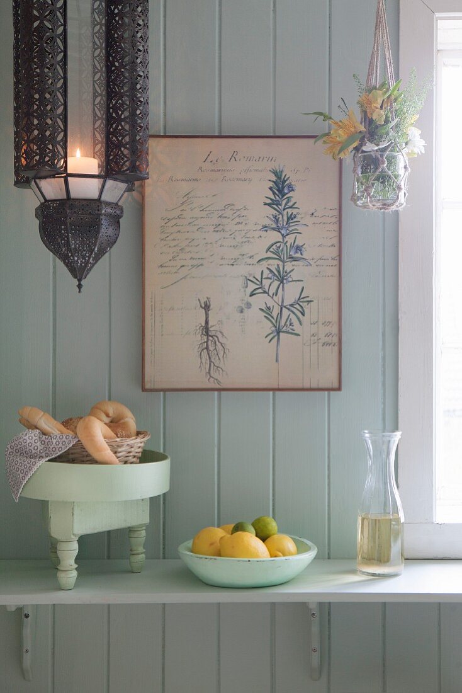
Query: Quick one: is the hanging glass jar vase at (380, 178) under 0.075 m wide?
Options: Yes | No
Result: No
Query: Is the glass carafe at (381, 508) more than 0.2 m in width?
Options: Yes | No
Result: No
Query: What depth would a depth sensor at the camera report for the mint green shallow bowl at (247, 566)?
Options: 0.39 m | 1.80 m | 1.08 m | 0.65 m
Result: 1.80 m
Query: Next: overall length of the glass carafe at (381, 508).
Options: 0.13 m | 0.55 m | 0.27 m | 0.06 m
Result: 0.27 m
